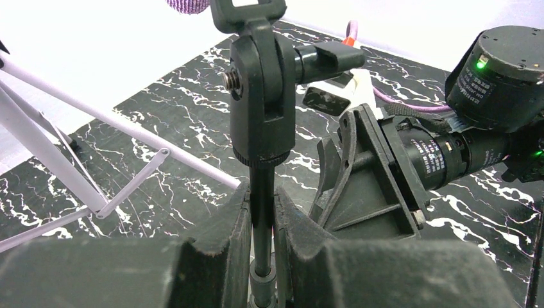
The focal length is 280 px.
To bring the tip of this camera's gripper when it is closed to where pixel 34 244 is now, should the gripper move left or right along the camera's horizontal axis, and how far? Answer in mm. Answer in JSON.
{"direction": "left", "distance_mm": 26}

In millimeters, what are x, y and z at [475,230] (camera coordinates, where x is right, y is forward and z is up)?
(276, 362, -97)

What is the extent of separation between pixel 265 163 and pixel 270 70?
3.3cm

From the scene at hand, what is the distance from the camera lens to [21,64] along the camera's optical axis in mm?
213

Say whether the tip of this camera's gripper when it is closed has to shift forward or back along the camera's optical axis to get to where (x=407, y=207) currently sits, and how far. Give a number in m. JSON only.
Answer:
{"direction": "forward", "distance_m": 0.034}

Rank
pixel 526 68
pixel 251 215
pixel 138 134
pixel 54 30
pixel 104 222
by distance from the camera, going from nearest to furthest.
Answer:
1. pixel 251 215
2. pixel 526 68
3. pixel 138 134
4. pixel 104 222
5. pixel 54 30

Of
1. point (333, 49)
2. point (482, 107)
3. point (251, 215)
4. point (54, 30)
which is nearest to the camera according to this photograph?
point (333, 49)

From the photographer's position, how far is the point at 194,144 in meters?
0.482

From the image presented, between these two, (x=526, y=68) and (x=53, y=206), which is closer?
(x=526, y=68)

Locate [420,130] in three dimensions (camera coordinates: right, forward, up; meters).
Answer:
(0.123, 0.221, 0.021)

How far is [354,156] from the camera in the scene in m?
0.197

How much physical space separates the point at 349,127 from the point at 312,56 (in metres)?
0.114

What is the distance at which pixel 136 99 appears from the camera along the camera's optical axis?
575 millimetres

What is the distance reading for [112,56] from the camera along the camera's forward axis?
54.2 centimetres

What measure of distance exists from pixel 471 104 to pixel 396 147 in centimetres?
6.1

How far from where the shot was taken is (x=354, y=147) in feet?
0.638

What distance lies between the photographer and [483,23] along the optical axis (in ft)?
1.801

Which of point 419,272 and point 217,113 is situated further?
point 217,113

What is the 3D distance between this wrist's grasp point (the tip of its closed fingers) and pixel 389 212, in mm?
97

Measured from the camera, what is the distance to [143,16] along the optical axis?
556 mm

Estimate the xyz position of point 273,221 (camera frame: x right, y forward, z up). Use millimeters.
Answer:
(3, 127, -30)

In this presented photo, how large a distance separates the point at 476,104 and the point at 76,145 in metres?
0.571

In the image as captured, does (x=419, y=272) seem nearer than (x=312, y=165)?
Yes

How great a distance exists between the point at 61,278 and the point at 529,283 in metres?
0.458

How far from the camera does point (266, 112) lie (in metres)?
0.094

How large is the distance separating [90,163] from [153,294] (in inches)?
20.49

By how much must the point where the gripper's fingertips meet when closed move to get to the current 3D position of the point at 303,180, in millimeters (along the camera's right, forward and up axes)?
(59, 276, -19)
